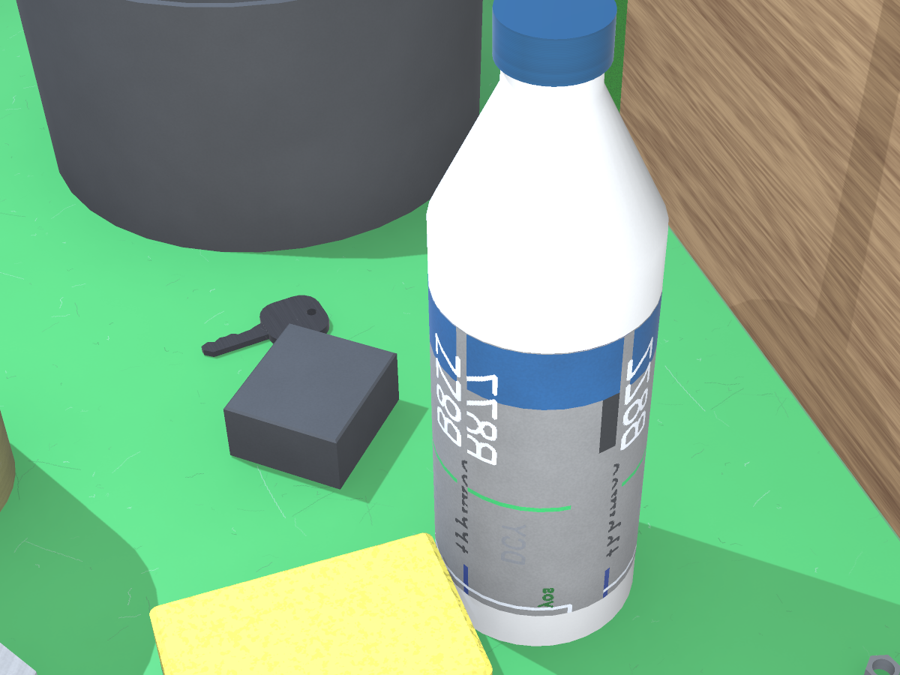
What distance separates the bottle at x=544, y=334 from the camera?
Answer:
39.9 centimetres
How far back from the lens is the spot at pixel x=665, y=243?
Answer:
40.9 centimetres
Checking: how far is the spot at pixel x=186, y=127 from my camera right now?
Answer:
59.7 centimetres
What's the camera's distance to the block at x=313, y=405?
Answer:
53.3 centimetres
